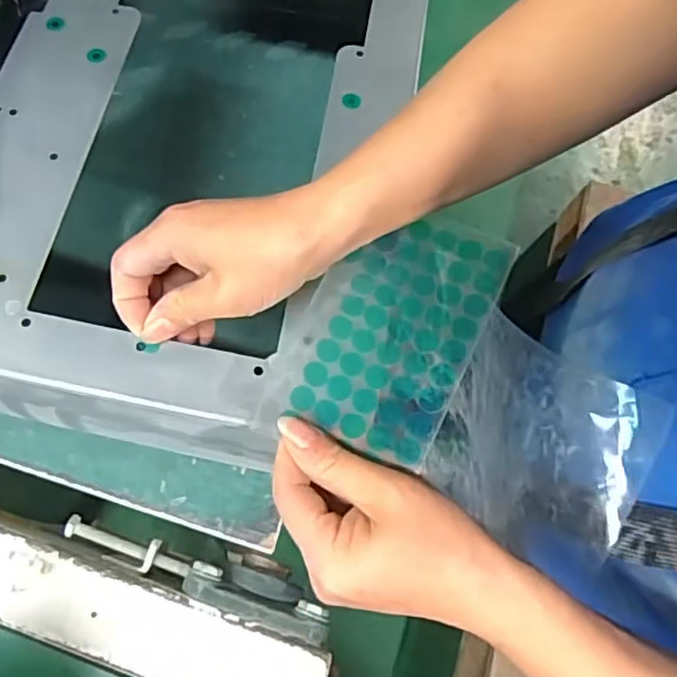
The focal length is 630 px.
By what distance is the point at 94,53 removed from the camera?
37.0 centimetres

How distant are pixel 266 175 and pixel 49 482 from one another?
0.29 meters

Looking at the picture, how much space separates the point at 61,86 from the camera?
0.36 metres

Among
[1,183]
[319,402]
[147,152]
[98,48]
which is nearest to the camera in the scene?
[319,402]

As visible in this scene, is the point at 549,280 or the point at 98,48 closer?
the point at 98,48

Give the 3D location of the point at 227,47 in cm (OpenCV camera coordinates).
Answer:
(-10.4, -27.0, 55.9)

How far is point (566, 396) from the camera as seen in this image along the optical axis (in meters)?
0.39

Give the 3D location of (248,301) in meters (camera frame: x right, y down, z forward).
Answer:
(-0.042, -0.017, 0.284)

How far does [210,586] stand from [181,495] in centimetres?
5.8

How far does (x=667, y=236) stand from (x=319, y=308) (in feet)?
0.72

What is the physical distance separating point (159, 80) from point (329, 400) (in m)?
0.38

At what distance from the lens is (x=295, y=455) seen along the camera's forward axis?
27.5cm

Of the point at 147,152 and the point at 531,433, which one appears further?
the point at 147,152

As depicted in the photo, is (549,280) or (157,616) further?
(549,280)

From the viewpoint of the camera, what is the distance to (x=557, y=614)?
0.847 ft

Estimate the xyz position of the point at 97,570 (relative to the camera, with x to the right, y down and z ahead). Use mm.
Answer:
(-149, 141, 381)

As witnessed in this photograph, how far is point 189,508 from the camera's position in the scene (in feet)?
1.35

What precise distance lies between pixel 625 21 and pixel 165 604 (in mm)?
380

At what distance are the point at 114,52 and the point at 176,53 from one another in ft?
0.62

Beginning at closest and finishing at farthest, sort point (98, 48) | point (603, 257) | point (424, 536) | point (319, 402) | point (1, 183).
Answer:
point (424, 536)
point (319, 402)
point (1, 183)
point (98, 48)
point (603, 257)

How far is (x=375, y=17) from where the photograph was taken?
1.342 feet

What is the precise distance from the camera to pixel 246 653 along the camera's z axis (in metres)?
0.38

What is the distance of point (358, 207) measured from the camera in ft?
0.91
